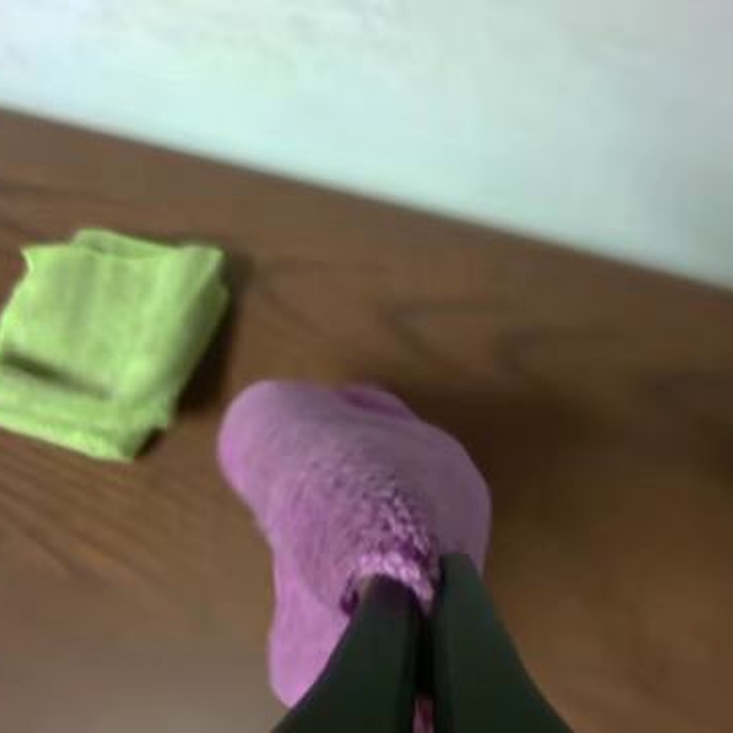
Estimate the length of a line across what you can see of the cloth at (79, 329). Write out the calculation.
Real size ≈ 15.8 cm
Edges: (28, 434), (125, 237)
Size in pixels = √((125 − 28)² + (434 − 237)²) = 220 px
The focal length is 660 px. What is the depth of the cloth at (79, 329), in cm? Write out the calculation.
Depth = focal length × real size ÷ size in pixels = 660 × 15.8 ÷ 220 = 47.4 cm
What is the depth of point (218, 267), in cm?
48.4
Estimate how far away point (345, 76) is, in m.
0.498
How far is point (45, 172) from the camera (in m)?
0.583
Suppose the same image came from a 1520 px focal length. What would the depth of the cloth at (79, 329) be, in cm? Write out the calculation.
Depth = focal length × real size ÷ size in pixels = 1520 × 15.8 ÷ 220 = 109.2 cm
